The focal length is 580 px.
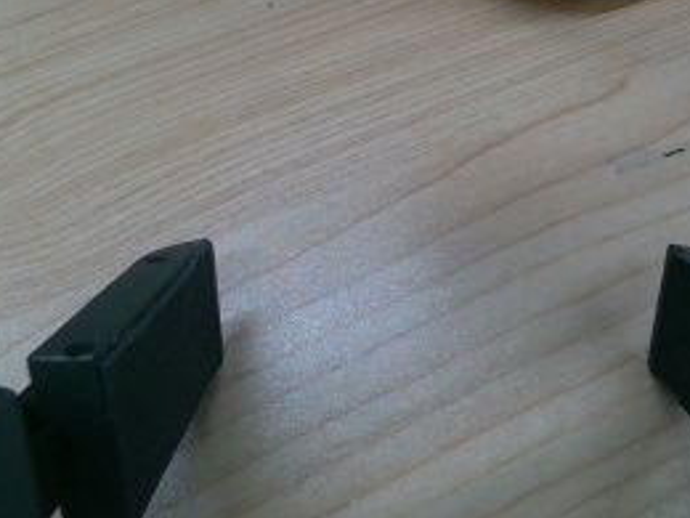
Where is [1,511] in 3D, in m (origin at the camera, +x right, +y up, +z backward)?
(-0.029, -0.021, -0.050)

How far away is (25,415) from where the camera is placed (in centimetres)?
6.4

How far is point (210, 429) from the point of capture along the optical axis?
10.0 centimetres

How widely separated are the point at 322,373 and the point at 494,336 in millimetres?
32

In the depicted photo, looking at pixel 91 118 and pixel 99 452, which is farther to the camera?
pixel 91 118

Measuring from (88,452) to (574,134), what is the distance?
0.110 meters

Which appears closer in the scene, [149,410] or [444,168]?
[149,410]

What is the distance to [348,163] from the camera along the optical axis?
12.3 centimetres

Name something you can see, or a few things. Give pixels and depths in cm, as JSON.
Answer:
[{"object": "wooden table", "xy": [651, 160], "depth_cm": 12.0}]

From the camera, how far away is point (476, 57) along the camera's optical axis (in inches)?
5.33

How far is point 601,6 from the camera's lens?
0.463 ft

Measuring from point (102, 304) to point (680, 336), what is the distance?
0.078 m

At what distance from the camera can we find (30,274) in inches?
4.53

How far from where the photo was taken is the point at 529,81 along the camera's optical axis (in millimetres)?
131

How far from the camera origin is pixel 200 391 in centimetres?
8.8

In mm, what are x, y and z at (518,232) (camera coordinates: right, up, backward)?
(35, 5, -114)

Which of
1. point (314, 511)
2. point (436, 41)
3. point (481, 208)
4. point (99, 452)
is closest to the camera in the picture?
point (99, 452)

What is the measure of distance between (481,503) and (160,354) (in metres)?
0.055
